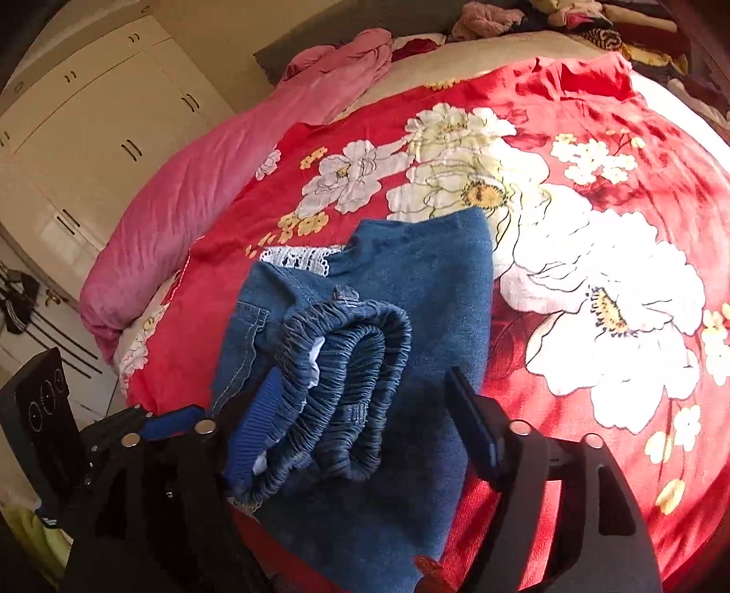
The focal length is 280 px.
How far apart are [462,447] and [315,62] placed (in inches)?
58.04

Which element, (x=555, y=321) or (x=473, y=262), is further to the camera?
(x=473, y=262)

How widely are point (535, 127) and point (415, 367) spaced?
0.993ft

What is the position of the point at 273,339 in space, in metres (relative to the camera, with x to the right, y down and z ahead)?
(-0.053, 0.023, 0.159)

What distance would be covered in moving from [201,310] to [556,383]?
1.285ft

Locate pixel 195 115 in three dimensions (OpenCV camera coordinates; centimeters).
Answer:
(-157.8, -174.9, 187.0)

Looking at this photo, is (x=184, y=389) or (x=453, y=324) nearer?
(x=453, y=324)

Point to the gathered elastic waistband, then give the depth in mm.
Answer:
(338, 388), 125 mm

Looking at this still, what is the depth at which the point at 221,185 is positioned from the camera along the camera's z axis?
55.3 centimetres

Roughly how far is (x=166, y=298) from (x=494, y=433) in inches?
23.52

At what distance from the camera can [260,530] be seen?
14.4cm

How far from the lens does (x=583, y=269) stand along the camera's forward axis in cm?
12.7

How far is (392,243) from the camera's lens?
18.6 cm

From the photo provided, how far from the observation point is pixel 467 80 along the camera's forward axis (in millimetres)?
302

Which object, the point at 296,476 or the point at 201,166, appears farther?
the point at 201,166

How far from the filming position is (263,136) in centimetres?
58.5

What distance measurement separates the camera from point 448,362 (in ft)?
0.430

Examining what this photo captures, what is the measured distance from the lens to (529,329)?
130mm
